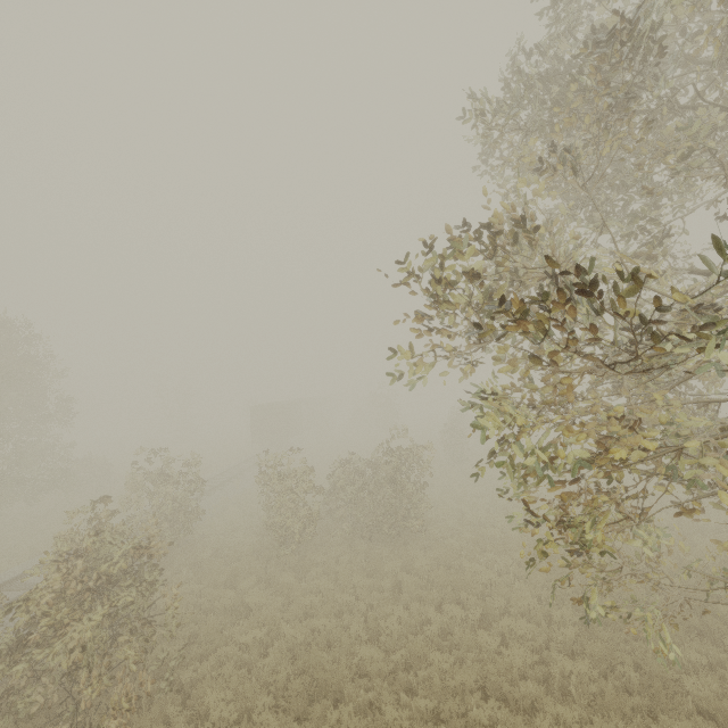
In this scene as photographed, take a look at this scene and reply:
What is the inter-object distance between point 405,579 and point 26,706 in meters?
9.45

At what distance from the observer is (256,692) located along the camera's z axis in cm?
788

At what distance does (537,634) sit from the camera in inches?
357

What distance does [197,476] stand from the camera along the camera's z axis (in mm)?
15570

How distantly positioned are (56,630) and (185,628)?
13.3ft

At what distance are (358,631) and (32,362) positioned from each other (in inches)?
859

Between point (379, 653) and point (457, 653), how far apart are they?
1925 millimetres

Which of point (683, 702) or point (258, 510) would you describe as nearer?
point (683, 702)

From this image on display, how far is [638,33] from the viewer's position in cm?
406

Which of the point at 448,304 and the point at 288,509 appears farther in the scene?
the point at 288,509

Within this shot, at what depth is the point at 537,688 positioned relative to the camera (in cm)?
746

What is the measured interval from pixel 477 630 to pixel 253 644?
5637 millimetres

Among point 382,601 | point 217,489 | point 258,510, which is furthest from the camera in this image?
point 217,489

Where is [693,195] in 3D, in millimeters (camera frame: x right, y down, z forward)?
(6835, -3506, 7555)

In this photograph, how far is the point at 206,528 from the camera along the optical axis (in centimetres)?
1806

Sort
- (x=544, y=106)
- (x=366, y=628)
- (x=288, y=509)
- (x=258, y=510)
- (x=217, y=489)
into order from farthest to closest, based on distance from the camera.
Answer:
1. (x=217, y=489)
2. (x=258, y=510)
3. (x=288, y=509)
4. (x=366, y=628)
5. (x=544, y=106)

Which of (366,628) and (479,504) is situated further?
(479,504)

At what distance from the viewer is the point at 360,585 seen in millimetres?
11680

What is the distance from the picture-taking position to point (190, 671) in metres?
8.55

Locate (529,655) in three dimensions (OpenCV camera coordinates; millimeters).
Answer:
(3723, 6563, 8188)

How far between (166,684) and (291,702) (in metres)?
3.00
